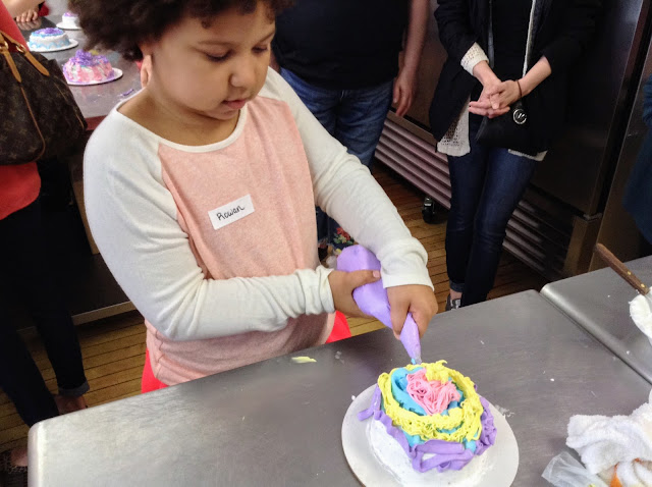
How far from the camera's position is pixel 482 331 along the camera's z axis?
3.02ft

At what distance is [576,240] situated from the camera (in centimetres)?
205

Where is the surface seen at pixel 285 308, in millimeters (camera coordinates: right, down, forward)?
(-60, 97, 857)

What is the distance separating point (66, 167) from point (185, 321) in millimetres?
1499

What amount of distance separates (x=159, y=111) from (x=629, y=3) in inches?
57.7

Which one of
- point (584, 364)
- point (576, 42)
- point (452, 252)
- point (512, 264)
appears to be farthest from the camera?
point (512, 264)

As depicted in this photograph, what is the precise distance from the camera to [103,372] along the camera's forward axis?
6.36 feet

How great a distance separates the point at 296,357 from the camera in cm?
87

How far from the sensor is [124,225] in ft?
2.52

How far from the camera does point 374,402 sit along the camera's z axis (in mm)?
736

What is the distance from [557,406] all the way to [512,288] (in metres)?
1.62

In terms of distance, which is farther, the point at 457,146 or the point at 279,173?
the point at 457,146

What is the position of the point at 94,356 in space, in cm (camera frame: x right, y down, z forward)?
(-82, 40, 201)

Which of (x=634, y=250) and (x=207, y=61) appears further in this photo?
(x=634, y=250)

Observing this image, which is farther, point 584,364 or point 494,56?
point 494,56

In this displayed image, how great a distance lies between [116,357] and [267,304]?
1.36m

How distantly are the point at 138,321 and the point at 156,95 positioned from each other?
1.52 meters

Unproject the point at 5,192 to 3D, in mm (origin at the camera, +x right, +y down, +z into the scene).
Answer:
(-710, -114, 1267)

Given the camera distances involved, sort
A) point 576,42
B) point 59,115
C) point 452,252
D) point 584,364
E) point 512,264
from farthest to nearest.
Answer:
point 512,264 > point 452,252 > point 576,42 > point 59,115 > point 584,364

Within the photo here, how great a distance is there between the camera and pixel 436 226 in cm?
277

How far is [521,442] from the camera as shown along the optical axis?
29.4 inches

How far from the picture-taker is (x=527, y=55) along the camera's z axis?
5.26 ft

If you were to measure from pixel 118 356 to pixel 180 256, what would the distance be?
1.35m
